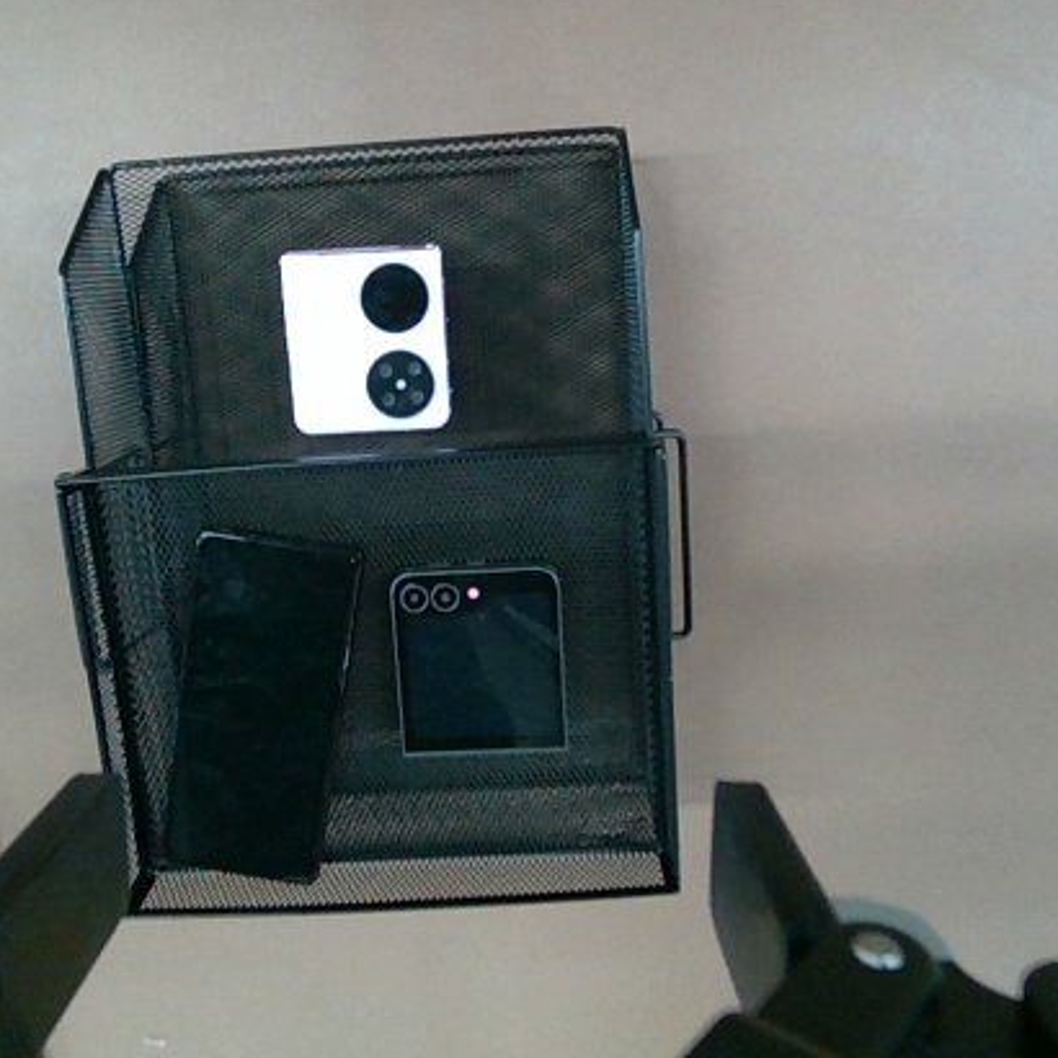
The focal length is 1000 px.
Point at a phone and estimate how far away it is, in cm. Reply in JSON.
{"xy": [272, 599], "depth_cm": 43.1}
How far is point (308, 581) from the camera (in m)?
0.430
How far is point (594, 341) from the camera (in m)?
0.540
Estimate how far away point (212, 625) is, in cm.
43.4
